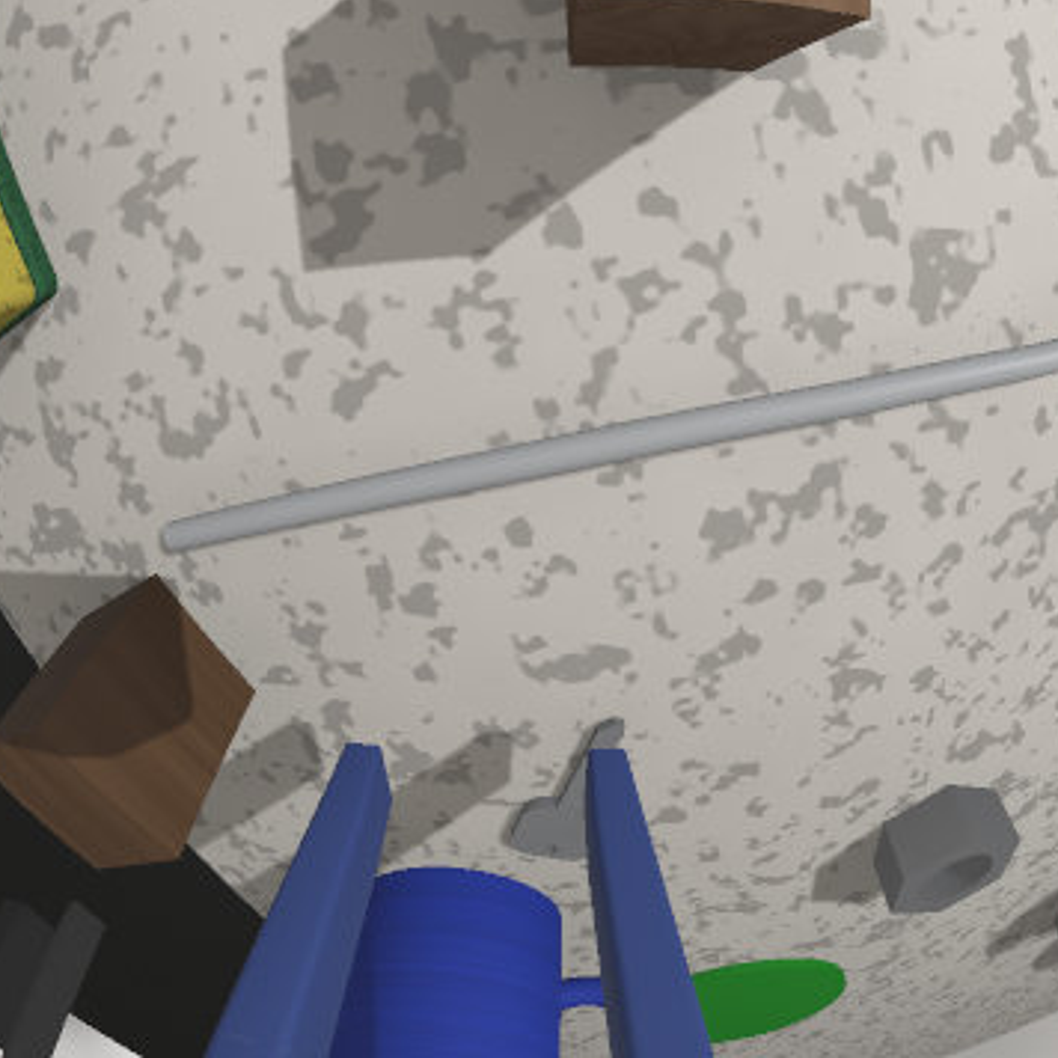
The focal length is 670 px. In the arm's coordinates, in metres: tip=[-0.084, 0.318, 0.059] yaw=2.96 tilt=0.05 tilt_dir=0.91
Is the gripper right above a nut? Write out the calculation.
Nut: pixel (940, 842)
Going straight down, the gripper lands at: (494, 689)
Offset right in the picture ≈ 0.119 m
Offset up in the picture ≈ -0.048 m
Picture right, in the arm's axes = (cos(yaw), sin(yaw)) = (cos(2.96), sin(2.96)) = (-0.984, 0.181)
Picture up, in the arm's axes = (-sin(yaw), cos(yaw)) = (-0.181, -0.984)
Move = offset right × picture right + offset up × picture up = 0.119 × (-0.984, 0.181) + (-0.048) × (-0.181, -0.984) = (-0.108, 0.069) m
Target = tip + move = (-0.084, 0.318) + (-0.108, 0.069) = (-0.192, 0.387) m
Distance to move = √((-0.108)² + 0.069²) = 0.128 m
Lined up (within 0.02 m)? 0.128 ≥ 0.02, so no
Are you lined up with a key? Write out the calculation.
Key: pixel (563, 812)
Going straight down, the gripper lands at: (494, 689)
Offset right in the picture ≈ 0.015 m
Offset up in the picture ≈ -0.038 m
Picture right, in the arm's axes = (cos(yaw), sin(yaw)) = (cos(2.96), sin(2.96)) = (-0.984, 0.181)
Picture up, in the arm's axes = (-sin(yaw), cos(yaw)) = (-0.181, -0.984)
Move = offset right × picture right + offset up × picture up = 0.015 × (-0.984, 0.181) + (-0.038) × (-0.181, -0.984) = (-0.008, 0.040) m
Target = tip + move = (-0.084, 0.318) + (-0.008, 0.040) = (-0.092, 0.358) m
Distance to move = √((-0.008)² + 0.040²) = 0.041 m
Lined up (within 0.02 m)? 0.041 ≥ 0.02, so no
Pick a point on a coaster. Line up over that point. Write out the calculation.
Coaster: pixel (765, 997)
Going straight down, the gripper lands at: (494, 689)
Offset right in the picture ≈ 0.106 m
Offset up in the picture ≈ -0.184 m
Picture right, in the arm's axes = (cos(yaw), sin(yaw)) = (cos(2.96), sin(2.96)) = (-0.984, 0.181)
Picture up, in the arm's axes = (-sin(yaw), cos(yaw)) = (-0.181, -0.984)
Move = offset right × picture right + offset up × picture up = 0.106 × (-0.984, 0.181) + (-0.184) × (-0.181, -0.984) = (-0.071, 0.200) m
Target = tip + move = (-0.084, 0.318) + (-0.071, 0.200) = (-0.155, 0.518) m
Distance to move = √((-0.071)² + 0.200²) = 0.212 m
Lined up already (within 0.02 m)? 0.212 ≥ 0.02, so no
